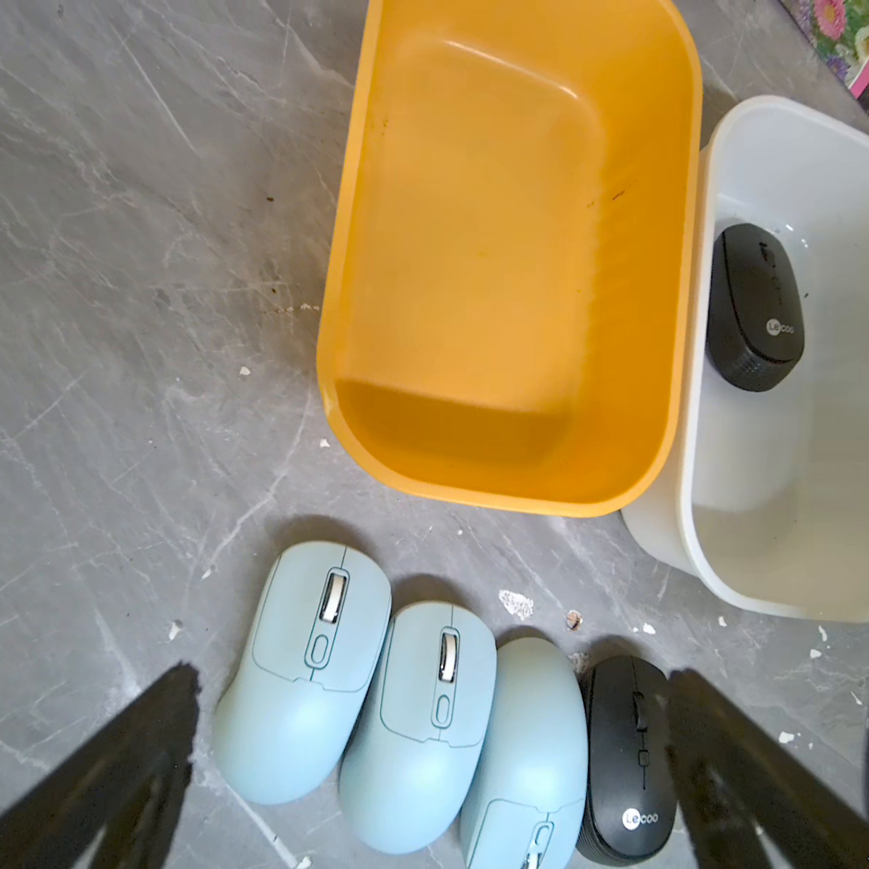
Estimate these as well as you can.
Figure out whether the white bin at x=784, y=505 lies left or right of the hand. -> right
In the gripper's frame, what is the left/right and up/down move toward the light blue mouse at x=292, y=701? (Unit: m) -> 0.053 m to the left; 0.095 m down
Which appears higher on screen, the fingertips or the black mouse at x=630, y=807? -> the fingertips
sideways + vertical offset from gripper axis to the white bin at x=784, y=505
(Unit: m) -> 0.232 m to the right; 0.099 m down
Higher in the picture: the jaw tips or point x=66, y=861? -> the jaw tips
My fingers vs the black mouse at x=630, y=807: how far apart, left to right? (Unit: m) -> 0.100 m to the right
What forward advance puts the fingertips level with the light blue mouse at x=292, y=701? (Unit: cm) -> ~6.5 cm
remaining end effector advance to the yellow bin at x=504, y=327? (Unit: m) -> ~0.199 m
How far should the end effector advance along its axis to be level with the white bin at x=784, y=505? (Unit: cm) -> ~19.4 cm
